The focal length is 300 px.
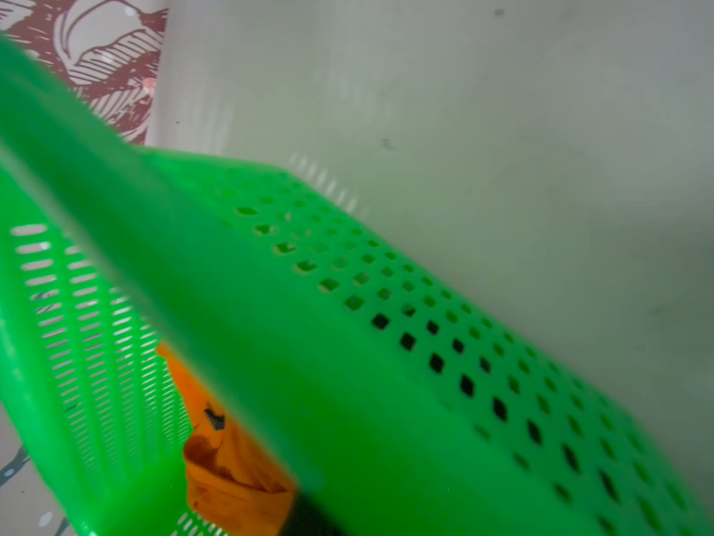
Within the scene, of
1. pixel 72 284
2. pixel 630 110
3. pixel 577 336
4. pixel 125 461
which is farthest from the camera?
pixel 125 461

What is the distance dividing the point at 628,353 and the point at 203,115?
0.241m

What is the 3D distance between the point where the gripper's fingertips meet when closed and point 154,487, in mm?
232

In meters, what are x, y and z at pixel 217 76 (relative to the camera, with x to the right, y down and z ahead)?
(-0.084, -0.107, 0.175)

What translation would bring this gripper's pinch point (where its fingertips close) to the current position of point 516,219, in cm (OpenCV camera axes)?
(5.8, -6.6, 1.1)

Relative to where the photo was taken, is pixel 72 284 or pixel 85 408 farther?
pixel 85 408

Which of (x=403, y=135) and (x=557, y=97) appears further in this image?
(x=403, y=135)

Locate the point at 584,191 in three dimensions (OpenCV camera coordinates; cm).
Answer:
(6.9, -2.2, 9.4)

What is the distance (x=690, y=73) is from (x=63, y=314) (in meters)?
0.233

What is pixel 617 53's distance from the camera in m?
0.083

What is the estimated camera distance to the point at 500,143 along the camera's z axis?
10.3 centimetres

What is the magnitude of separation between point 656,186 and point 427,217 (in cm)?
6.5

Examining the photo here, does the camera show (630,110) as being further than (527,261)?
No

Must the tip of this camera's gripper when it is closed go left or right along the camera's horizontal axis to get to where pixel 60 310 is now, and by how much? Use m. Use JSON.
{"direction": "left", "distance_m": 0.132}

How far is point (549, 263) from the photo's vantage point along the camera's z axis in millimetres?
104

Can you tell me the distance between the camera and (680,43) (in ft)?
0.251

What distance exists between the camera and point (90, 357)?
0.151 meters

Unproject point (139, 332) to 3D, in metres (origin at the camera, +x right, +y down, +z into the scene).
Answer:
(-0.121, 0.033, 0.161)

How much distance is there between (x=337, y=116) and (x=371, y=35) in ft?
0.102

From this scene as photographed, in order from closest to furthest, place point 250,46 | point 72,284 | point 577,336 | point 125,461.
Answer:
1. point 577,336
2. point 72,284
3. point 250,46
4. point 125,461

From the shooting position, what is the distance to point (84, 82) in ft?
0.722

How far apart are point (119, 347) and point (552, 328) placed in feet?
0.678

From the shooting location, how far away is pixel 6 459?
393 millimetres

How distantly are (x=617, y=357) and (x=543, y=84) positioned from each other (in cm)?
8.4

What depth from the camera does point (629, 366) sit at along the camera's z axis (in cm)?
10.0

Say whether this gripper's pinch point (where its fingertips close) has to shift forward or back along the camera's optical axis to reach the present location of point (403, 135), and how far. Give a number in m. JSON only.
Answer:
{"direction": "forward", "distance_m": 0.025}

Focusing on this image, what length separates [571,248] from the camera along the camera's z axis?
9.9 centimetres
